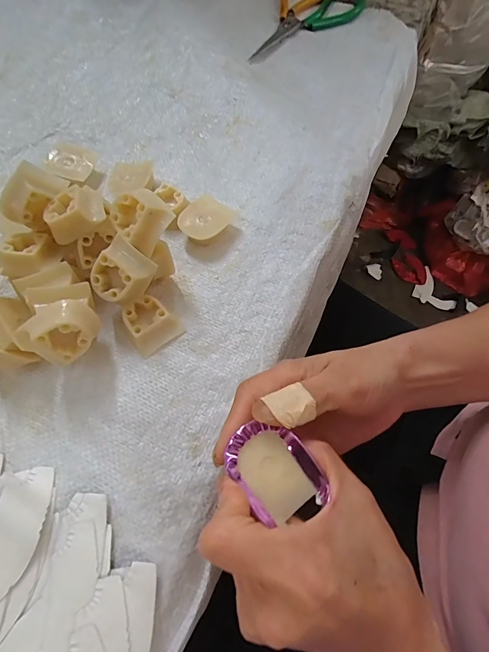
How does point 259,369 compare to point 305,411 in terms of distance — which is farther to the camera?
point 259,369

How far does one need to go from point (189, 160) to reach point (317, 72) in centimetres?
19.0

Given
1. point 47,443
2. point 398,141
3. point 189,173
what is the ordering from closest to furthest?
point 47,443 → point 189,173 → point 398,141

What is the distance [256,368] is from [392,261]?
3.351 ft

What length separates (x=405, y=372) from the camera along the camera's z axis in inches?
9.18

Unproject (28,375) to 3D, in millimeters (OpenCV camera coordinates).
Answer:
(-158, 36, 271)

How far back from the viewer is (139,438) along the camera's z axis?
0.830 ft

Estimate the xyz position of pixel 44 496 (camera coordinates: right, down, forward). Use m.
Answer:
(-0.127, 0.108, 0.235)

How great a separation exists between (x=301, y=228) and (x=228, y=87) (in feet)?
0.660

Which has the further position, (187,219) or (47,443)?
(187,219)

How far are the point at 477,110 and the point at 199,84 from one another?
90.4 centimetres

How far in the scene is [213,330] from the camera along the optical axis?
288 mm

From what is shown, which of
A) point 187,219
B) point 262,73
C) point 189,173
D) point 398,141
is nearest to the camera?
point 187,219

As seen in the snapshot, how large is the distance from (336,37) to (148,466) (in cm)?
51.0

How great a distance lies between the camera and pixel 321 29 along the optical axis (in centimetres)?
44.8

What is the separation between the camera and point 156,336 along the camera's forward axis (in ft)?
0.907

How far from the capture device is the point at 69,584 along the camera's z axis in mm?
212

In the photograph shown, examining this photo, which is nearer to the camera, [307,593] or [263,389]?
[307,593]

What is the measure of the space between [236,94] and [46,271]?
0.282 m

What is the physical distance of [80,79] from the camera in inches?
16.48

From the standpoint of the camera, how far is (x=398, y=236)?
3.871 feet

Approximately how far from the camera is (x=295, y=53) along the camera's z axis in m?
0.427

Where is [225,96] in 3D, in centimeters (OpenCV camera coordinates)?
(-2.1, -24.8, 40.0)
